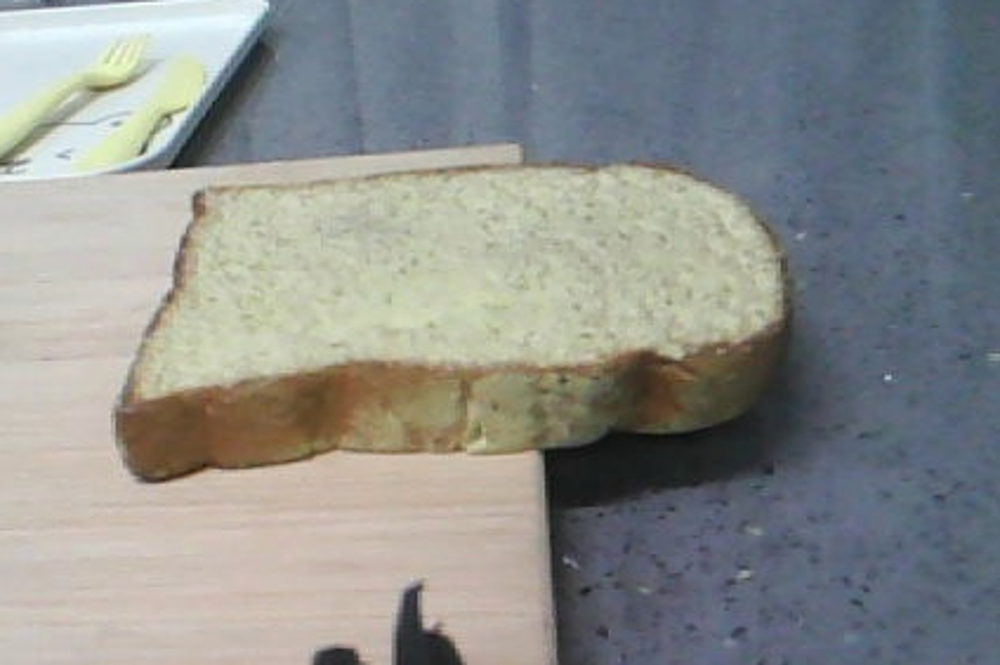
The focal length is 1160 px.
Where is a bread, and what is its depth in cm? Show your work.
Position in the image: (456, 305)
Edge pixels: (144, 337), (786, 287)
Size in the image = sqrt((786 - 144)**2 + (337 - 287)**2) = 644 px
Actual size ~ 13.9 cm
Distance = focal length * actual size / size in the image = 1160 * 13.9 / 644 = 25.0 cm
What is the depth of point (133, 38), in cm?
57.7
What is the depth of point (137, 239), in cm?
34.8
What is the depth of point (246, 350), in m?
0.246
